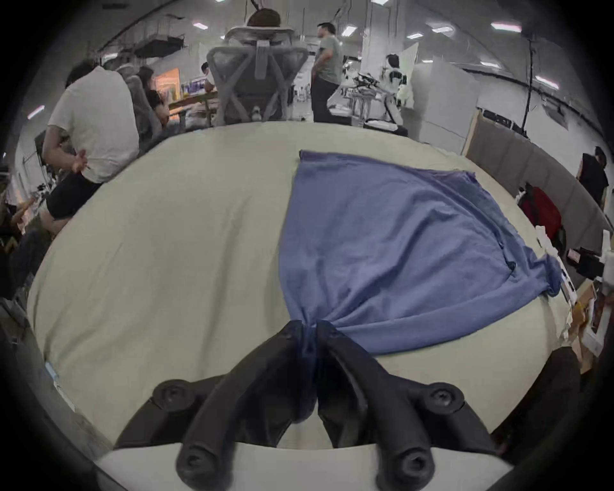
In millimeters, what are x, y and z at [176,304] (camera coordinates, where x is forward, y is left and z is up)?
(155, 140, -62)

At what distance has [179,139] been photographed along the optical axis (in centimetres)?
69.0

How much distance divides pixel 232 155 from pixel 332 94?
3.409 meters

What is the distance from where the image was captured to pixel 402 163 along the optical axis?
476 millimetres

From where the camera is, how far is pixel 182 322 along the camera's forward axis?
14.4cm

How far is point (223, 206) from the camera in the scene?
0.270 meters

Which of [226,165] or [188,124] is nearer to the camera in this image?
[226,165]

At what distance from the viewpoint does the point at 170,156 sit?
1.632ft

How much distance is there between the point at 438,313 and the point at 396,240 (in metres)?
0.112

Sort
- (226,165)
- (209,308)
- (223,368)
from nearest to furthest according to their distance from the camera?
1. (223,368)
2. (209,308)
3. (226,165)

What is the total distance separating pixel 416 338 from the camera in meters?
0.143

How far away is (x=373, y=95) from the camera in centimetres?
241.9

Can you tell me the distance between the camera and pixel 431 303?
0.550ft

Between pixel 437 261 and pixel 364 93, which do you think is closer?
pixel 437 261

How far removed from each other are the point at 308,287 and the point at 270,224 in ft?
0.365

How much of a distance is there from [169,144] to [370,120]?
2755 mm

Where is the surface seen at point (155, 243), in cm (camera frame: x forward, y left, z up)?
(21.0, 22.6, 0.4)

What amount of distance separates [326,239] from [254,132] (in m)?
0.680

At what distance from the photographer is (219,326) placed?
0.147m

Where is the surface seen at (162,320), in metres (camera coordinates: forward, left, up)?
(0.140, 0.151, -0.077)

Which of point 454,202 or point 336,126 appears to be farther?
point 336,126

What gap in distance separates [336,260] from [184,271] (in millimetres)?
182

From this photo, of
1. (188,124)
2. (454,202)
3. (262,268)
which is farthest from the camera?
(188,124)
